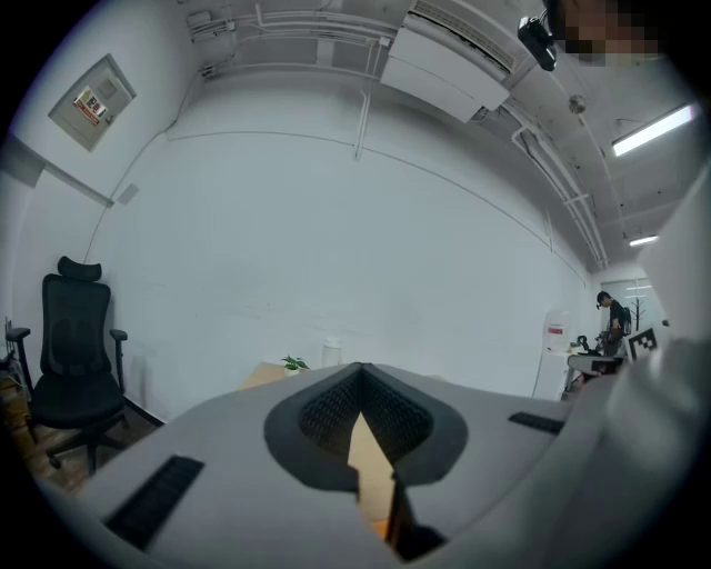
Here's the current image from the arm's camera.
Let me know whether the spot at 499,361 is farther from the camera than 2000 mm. no
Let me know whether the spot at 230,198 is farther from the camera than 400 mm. yes
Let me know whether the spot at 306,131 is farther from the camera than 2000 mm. no
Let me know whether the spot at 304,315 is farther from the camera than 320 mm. yes
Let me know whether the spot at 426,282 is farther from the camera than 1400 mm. no
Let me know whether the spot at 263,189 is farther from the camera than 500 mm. yes
